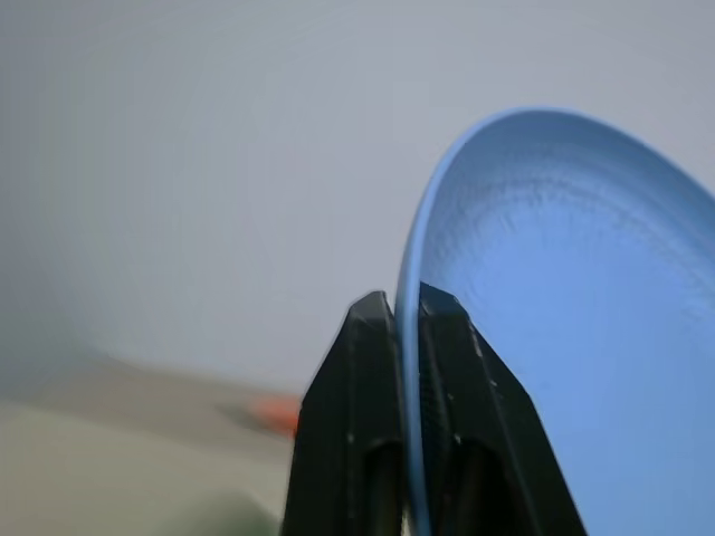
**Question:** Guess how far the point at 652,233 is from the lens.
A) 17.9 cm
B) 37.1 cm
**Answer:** A)

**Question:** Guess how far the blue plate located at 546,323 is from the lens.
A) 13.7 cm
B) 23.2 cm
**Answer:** A)

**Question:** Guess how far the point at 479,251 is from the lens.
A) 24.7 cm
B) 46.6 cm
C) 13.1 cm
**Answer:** C)

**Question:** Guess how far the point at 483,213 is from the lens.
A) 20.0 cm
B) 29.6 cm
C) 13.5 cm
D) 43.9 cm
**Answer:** C)

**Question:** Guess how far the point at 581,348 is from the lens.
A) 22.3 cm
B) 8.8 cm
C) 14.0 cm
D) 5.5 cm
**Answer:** C)

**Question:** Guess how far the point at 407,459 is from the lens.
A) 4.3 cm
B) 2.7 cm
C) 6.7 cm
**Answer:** C)

